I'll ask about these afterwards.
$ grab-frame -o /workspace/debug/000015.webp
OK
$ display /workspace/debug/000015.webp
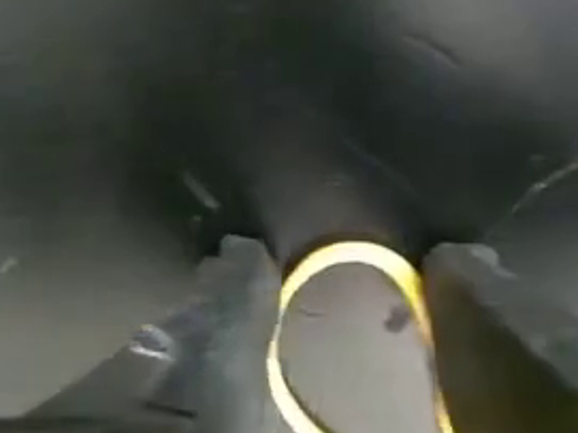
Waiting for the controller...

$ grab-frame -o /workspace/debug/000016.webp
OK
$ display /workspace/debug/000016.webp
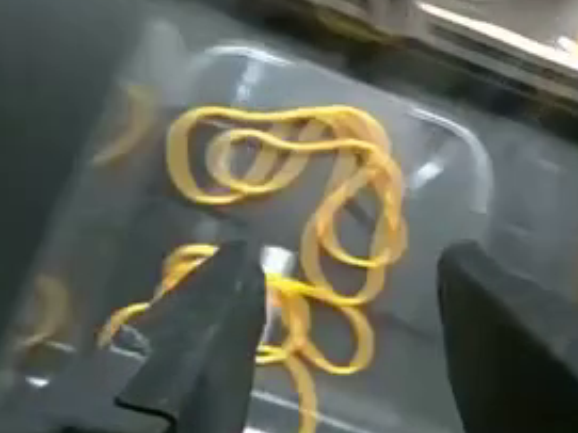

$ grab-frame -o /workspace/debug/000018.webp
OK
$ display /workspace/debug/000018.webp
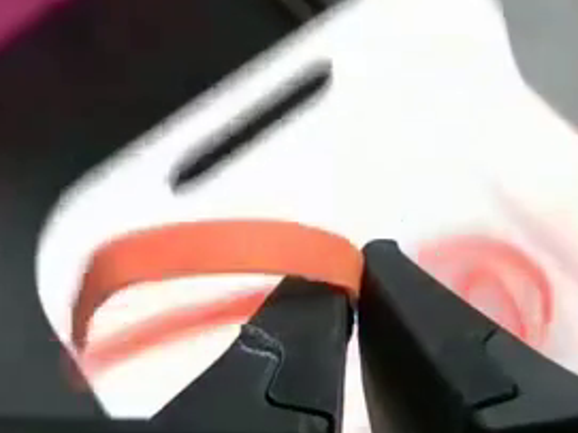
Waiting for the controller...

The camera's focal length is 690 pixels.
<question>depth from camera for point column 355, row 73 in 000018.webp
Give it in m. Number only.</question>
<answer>0.19</answer>
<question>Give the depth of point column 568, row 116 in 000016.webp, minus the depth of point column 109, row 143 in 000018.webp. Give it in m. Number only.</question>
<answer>0.06</answer>
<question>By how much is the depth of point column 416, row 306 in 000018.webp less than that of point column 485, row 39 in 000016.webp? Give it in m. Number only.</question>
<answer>0.23</answer>
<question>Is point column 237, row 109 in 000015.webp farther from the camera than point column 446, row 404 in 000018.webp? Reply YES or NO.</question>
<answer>YES</answer>
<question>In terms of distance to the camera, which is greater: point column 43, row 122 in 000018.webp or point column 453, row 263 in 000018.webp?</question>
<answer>point column 43, row 122 in 000018.webp</answer>
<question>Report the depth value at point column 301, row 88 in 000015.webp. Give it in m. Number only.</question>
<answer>0.09</answer>
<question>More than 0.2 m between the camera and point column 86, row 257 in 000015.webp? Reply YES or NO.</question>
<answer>NO</answer>
